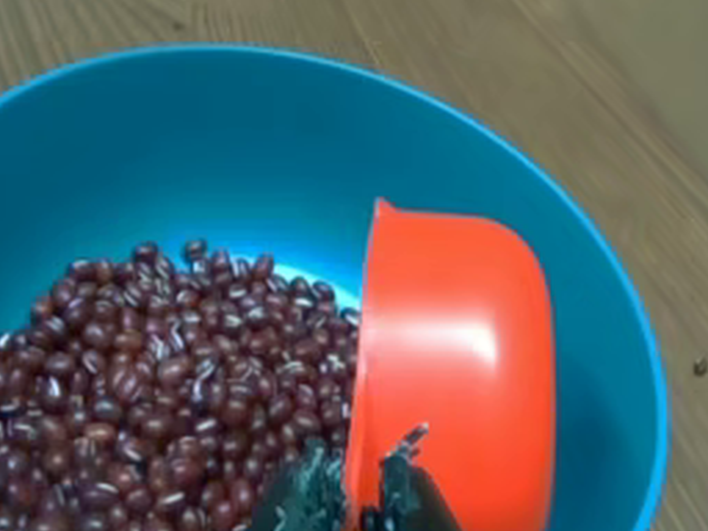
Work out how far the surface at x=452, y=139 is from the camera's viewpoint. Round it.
~25 cm

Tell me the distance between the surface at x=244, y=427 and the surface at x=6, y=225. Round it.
~8 cm

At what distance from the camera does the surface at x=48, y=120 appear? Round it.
~22 cm

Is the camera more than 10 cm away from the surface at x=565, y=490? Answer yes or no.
yes

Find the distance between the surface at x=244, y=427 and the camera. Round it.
~23 cm

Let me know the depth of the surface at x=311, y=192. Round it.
~27 cm

